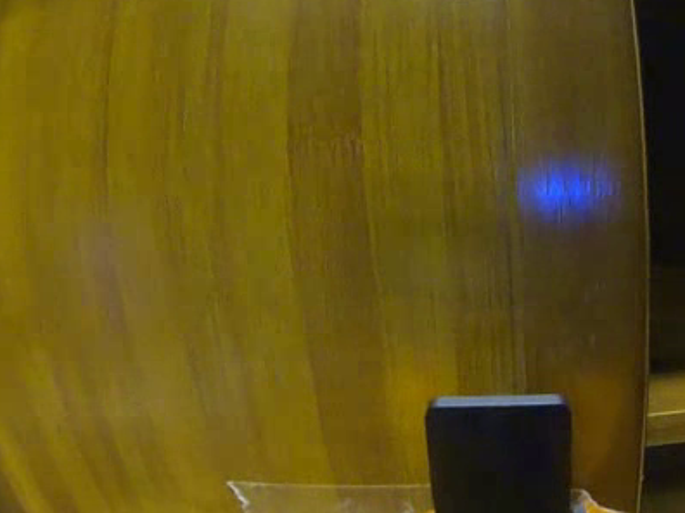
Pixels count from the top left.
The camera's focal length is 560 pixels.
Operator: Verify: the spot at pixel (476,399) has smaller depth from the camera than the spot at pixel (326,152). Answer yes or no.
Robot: yes
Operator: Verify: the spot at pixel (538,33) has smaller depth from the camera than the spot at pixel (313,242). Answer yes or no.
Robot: yes
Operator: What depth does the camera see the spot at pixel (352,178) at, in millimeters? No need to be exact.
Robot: approx. 136 mm
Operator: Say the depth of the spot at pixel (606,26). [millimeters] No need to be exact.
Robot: approx. 112 mm
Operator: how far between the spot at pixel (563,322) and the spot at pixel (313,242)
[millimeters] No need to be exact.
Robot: approx. 66 mm
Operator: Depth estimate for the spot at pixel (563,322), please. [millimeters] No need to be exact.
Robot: approx. 127 mm
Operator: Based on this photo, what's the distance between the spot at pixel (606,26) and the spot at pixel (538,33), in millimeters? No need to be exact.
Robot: approx. 17 mm
